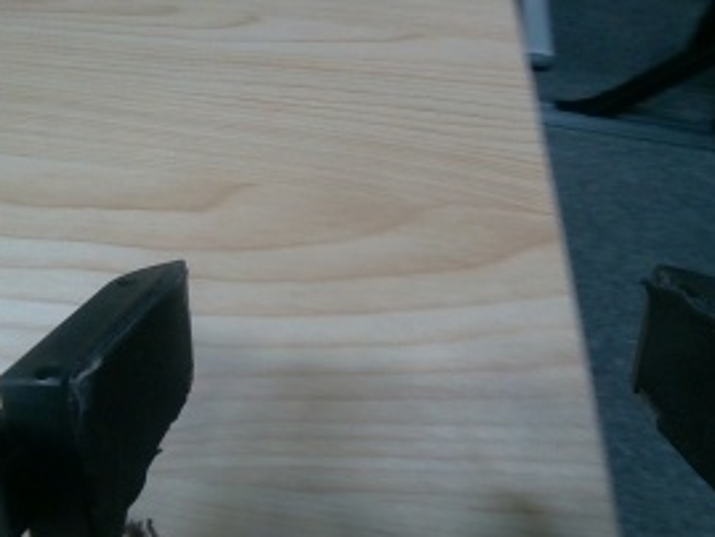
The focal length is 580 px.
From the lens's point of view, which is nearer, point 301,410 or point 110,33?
point 301,410

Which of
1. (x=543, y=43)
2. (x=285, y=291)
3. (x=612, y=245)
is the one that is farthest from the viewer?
(x=543, y=43)

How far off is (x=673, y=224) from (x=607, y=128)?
286mm

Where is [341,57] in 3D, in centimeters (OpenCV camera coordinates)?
(-0.6, -8.1, 22.2)

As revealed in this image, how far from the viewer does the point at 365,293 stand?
148 millimetres

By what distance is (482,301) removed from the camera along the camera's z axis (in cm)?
14.9

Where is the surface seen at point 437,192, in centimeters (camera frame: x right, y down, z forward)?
(2.4, -2.3, 17.5)

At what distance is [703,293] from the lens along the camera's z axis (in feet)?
0.270

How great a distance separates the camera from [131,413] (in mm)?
75

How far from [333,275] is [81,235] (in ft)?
0.223

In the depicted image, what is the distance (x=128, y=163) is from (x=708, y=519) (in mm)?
782

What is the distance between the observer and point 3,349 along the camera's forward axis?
12.8 centimetres

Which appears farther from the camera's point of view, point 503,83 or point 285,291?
point 503,83

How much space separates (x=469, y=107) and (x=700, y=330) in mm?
141

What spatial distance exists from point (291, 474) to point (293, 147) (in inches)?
4.14

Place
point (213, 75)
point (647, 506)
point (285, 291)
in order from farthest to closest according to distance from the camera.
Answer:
point (647, 506) > point (213, 75) > point (285, 291)

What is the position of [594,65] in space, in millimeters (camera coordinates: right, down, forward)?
(564, -485, 1377)

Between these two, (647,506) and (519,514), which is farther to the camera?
(647,506)

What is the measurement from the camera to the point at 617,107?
1.221 metres

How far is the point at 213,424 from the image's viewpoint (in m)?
0.121

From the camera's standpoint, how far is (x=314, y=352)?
0.135 m

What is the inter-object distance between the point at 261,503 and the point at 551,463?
6.1 centimetres

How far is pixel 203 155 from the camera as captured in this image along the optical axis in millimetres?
178
